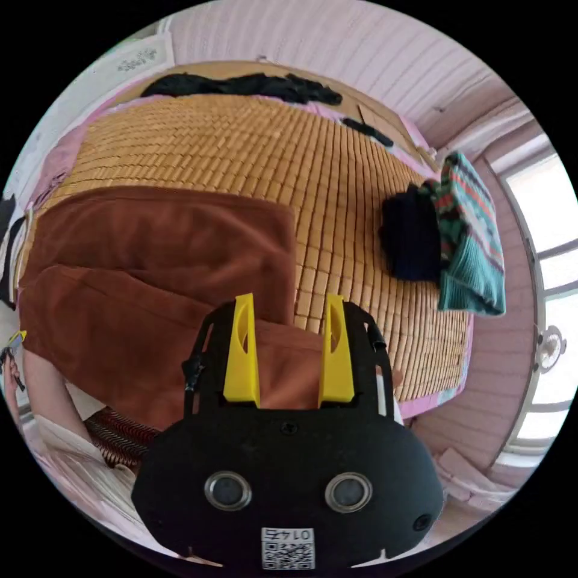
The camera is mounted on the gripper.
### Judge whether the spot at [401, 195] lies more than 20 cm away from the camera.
yes

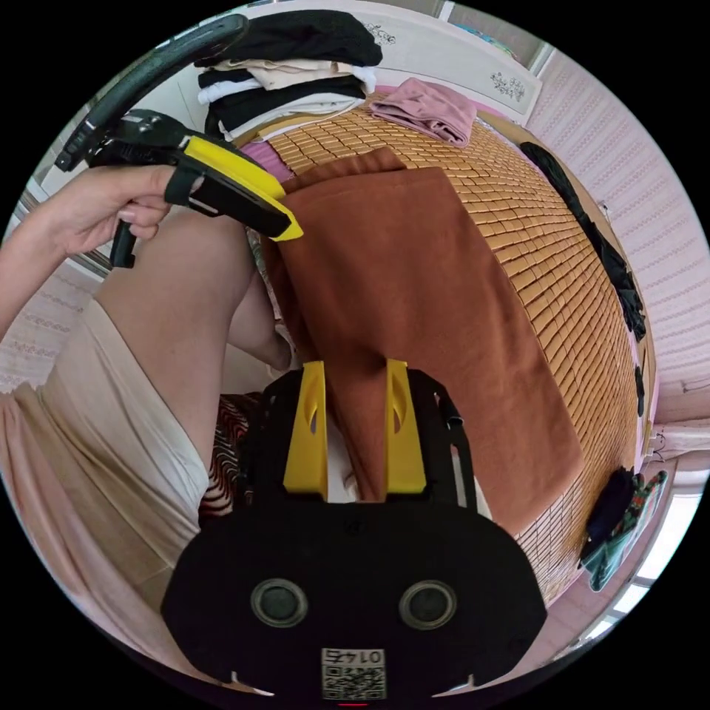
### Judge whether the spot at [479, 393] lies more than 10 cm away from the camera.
yes

